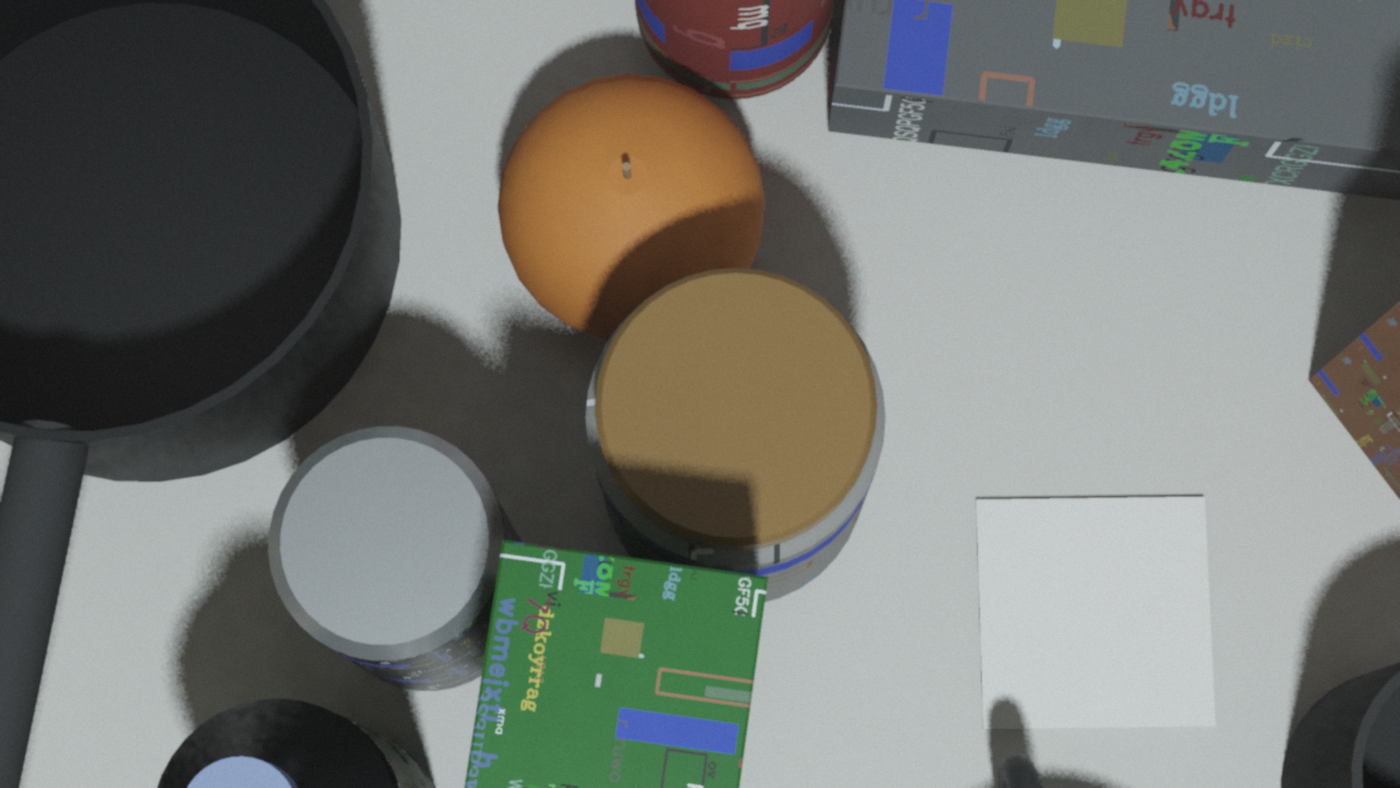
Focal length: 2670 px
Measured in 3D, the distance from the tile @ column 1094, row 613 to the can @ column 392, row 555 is 24.2 centimeters.
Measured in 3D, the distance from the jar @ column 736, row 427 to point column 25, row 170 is 28.9 centimeters.
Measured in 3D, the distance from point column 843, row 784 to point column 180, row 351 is 25.7 centimeters.
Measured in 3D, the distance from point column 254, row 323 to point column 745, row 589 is 27.6 centimeters.
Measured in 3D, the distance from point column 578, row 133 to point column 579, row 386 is 9.8 centimeters.
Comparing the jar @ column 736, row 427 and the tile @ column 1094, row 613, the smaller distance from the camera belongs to the jar.
